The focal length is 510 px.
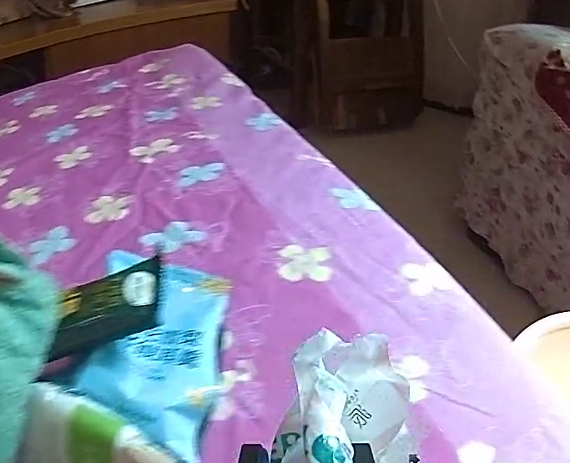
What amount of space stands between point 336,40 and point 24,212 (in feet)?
3.80

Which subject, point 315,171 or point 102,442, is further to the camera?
point 315,171

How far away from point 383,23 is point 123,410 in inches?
61.89

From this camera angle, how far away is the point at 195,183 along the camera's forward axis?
0.43 m

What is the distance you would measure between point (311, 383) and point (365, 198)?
311 mm

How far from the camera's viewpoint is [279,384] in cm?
25.8

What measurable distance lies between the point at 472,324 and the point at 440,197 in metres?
1.02

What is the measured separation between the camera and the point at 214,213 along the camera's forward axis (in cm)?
38.9

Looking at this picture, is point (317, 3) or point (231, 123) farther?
point (317, 3)

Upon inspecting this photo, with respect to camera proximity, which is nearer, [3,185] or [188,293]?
[188,293]

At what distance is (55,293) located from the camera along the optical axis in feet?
0.68

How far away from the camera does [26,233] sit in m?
0.37

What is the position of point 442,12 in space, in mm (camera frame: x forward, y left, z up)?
(1521, -499, 735)

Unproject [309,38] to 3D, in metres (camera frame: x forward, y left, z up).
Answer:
(1.395, -0.065, 0.555)

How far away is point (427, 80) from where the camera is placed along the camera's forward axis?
1638mm

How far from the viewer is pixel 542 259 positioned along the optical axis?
2.899ft

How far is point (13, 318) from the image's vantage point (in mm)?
188
